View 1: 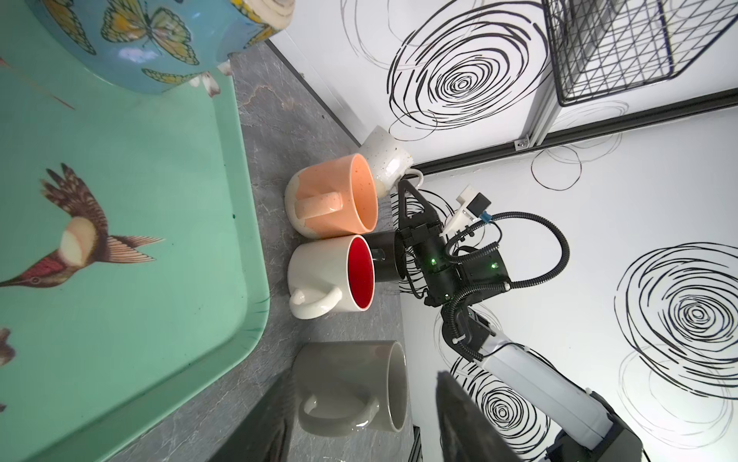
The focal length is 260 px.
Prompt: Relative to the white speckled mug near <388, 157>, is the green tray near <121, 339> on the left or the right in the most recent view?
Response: Left

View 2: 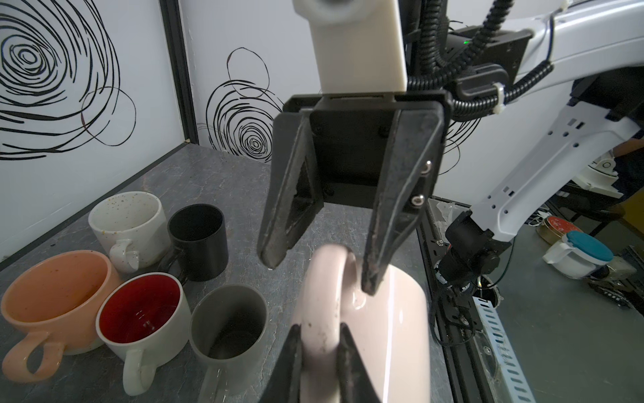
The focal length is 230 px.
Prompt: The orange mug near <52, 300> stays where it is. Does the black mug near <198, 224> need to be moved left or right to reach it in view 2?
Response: Left

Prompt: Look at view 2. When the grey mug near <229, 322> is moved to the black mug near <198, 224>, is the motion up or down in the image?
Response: Up

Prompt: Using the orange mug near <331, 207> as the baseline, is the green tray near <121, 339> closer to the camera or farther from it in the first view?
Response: Closer

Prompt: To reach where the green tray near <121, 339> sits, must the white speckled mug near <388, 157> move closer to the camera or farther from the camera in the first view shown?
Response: Closer

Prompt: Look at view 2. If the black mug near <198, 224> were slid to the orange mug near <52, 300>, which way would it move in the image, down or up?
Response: Down

